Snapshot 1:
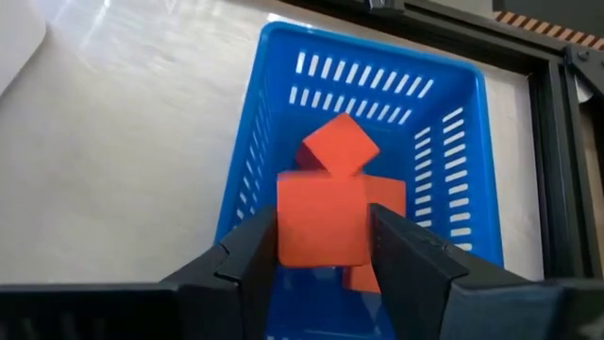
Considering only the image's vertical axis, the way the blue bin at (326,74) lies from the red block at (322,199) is up.
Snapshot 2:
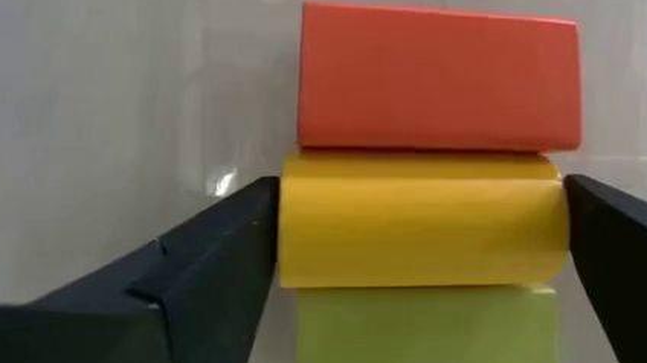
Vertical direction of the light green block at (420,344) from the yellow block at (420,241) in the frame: down
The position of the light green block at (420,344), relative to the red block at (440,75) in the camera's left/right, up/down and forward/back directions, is 0.4 centimeters left, 5.5 centimeters down and 0.3 centimeters forward.
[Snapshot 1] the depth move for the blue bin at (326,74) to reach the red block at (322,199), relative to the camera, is closer
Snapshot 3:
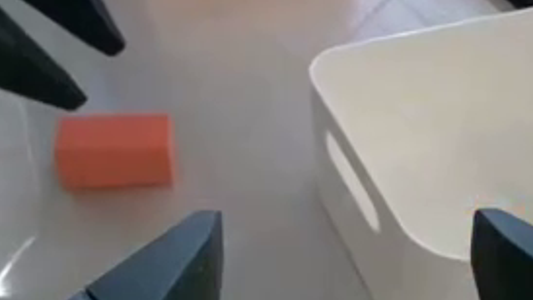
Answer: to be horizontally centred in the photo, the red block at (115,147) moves right.
